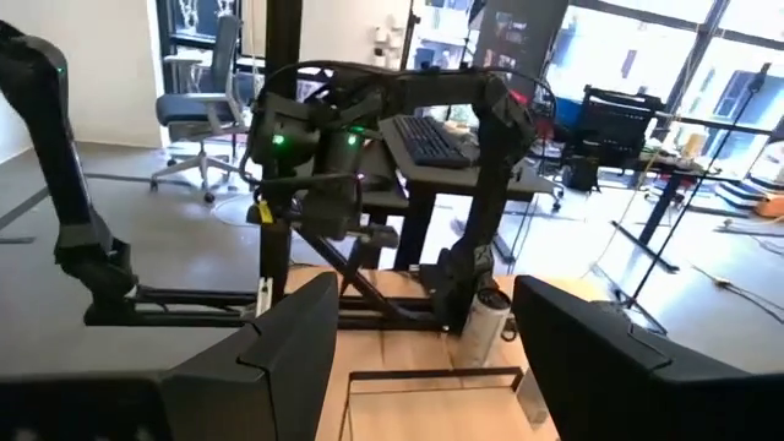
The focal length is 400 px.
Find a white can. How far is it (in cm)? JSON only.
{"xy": [491, 305], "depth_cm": 60.5}
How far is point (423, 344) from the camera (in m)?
0.720
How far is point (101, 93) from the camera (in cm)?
301.2
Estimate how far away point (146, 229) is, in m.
2.291
